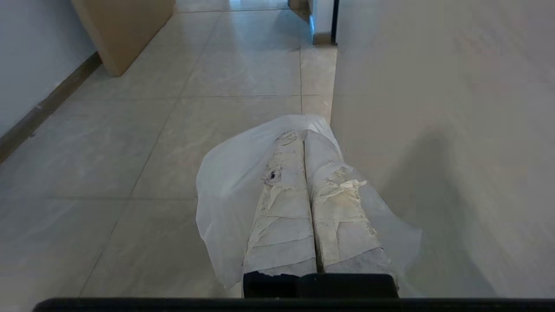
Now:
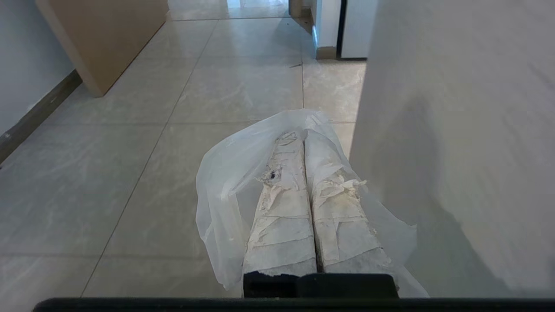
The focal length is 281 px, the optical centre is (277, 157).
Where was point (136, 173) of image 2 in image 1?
[154, 136]
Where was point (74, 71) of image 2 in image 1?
[95, 53]
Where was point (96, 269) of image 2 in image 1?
[125, 207]
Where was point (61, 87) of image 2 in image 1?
[83, 68]
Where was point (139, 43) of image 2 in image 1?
[151, 31]
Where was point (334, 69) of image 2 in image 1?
[329, 52]
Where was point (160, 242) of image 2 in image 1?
[178, 188]
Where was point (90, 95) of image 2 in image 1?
[108, 75]
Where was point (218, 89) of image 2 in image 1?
[224, 70]
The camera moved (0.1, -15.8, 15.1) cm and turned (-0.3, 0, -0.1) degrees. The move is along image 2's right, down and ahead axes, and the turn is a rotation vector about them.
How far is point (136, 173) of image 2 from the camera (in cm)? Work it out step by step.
Same point in image 1: (154, 136)
Lens distortion: small
Corrected for the turn = (154, 136) rotated by (0.3, 0, 0.1) degrees = (154, 134)
Shift in y = 134 - 173 = -39 px
Pixels from centre = 134 - 157 = -23 px
Depth = (focal length * move down - pixels from centre * move ahead) / shift = (281 * (-15.8) - (-23) * 15.1) / (-39) = (-4439.8 - (-347.3)) / (-39) = -4092.5 / (-39) = 104.9 cm
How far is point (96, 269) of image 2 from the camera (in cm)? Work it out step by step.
Same point in image 1: (125, 207)
Lens distortion: small
Corrected for the turn = (125, 207) rotated by (0.3, 0, 0.1) degrees = (125, 205)
Shift in y = 205 - 269 = -64 px
Pixels from centre = 205 - 157 = 48 px
Depth = (focal length * move down - pixels from centre * move ahead) / shift = (281 * (-15.8) - 48 * 15.1) / (-64) = (-4439.8 - 724.8) / (-64) = -5164.6 / (-64) = 80.7 cm
